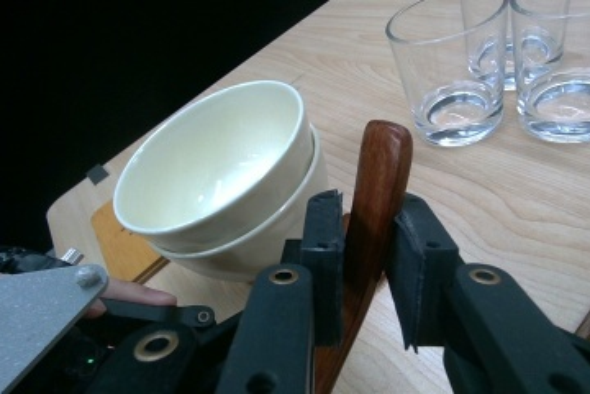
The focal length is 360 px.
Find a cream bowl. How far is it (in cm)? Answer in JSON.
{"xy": [215, 171], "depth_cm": 25.4}
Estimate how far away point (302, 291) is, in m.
0.066
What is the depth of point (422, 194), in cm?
23.9
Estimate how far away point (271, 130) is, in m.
0.242
